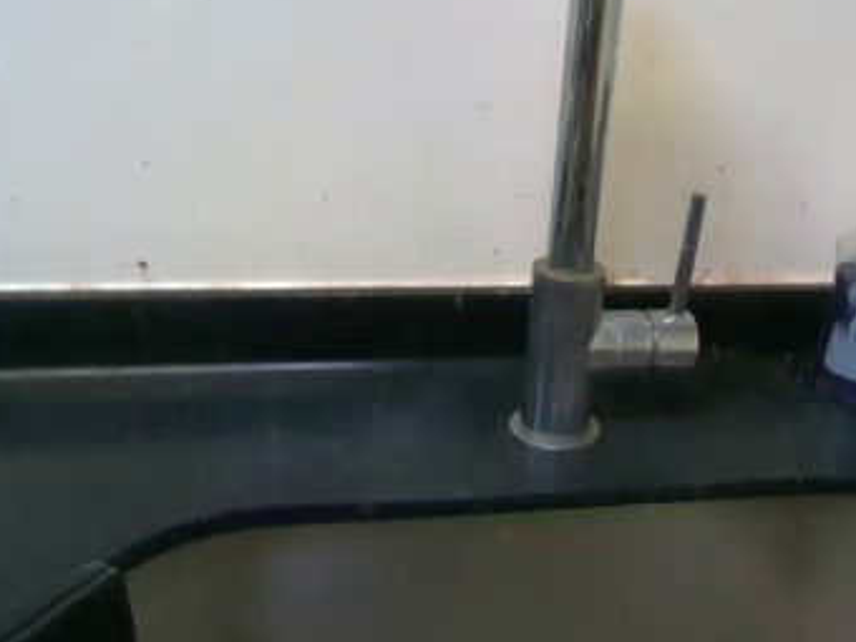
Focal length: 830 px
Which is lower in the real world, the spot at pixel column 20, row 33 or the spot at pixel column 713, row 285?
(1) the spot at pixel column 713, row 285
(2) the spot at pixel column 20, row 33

1

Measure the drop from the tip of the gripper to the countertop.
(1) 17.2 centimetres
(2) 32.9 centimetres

1

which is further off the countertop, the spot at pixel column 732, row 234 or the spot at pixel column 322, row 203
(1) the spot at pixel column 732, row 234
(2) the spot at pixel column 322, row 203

2

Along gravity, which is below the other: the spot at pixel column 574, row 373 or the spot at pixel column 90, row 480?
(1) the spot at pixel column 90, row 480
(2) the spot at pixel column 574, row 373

1

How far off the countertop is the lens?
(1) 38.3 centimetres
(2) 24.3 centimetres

2

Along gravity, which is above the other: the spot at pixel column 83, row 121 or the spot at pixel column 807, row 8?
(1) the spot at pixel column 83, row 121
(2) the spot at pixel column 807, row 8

2

